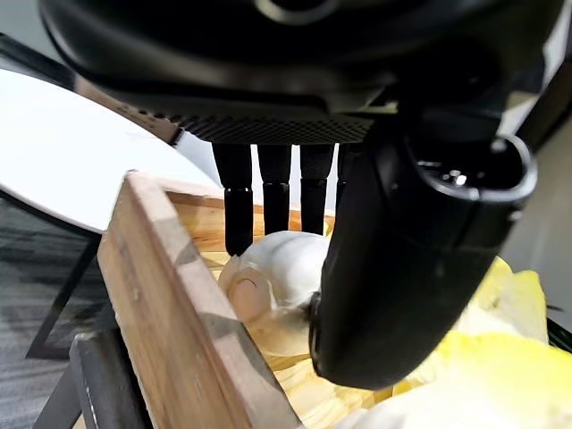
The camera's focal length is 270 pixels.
Does the camera see point column 403, row 364 from a shorter distance than point column 164, row 249? Answer yes or no. yes
What's the depth of point column 75, row 215 in this frame? 48.3 centimetres
Figure out whether point column 265, row 341 or point column 372, row 211 is nearer the camera. point column 372, row 211
depth from camera for point column 197, row 314 9.6 centimetres
What depth does the camera see point column 236, row 340 at? 9.4 centimetres
